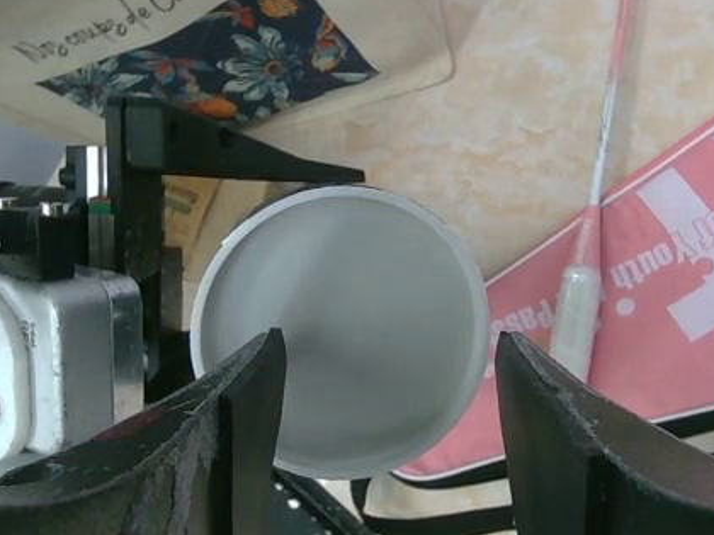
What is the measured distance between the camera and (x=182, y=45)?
0.47 metres

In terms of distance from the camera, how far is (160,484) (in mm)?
76

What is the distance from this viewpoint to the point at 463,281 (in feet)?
0.49

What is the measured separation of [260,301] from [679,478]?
0.321 ft

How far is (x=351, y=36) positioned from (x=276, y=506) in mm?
355

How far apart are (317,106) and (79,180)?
1.216 ft

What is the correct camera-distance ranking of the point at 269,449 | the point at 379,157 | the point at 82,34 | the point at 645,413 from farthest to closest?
1. the point at 379,157
2. the point at 82,34
3. the point at 645,413
4. the point at 269,449

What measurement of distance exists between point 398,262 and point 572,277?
294mm

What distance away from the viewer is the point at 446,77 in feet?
1.70

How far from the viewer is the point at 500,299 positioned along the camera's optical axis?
44.7 centimetres

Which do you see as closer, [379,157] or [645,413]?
[645,413]

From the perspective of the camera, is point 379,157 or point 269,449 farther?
point 379,157

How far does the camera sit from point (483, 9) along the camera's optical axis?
0.52m

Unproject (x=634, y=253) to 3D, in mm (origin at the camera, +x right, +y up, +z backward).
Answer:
(178, 9, -414)

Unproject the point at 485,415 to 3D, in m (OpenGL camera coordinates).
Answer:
(0.086, -0.099, -0.442)

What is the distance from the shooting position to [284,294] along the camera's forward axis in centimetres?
15.0

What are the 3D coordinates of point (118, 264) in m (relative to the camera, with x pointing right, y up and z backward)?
(-0.074, 0.001, -0.211)

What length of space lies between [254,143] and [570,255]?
0.851ft

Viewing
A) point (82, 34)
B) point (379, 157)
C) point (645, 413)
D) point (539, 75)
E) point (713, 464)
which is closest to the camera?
point (713, 464)

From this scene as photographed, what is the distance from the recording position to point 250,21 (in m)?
0.46

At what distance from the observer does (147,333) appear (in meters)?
0.26

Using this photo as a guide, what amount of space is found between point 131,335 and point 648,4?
0.44 metres

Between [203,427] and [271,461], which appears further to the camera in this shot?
[271,461]
